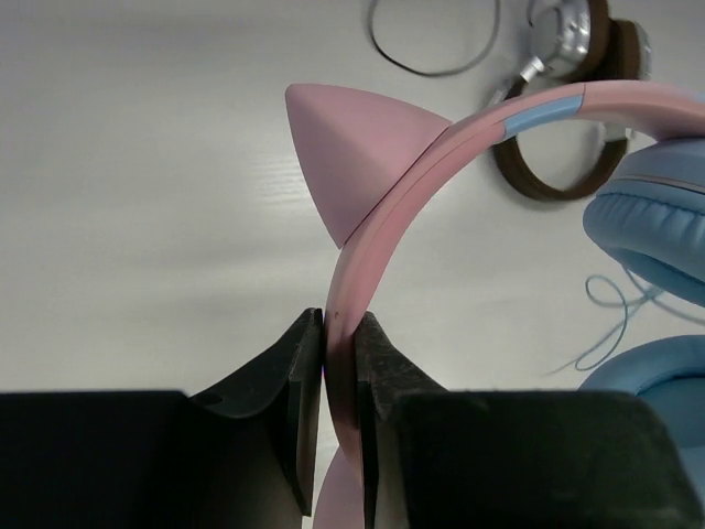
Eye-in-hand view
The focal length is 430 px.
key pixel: not visible
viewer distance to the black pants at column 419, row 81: not found
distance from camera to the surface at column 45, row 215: 12.7 inches
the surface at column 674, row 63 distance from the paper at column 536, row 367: not found
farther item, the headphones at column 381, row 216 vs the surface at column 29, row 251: the surface at column 29, row 251
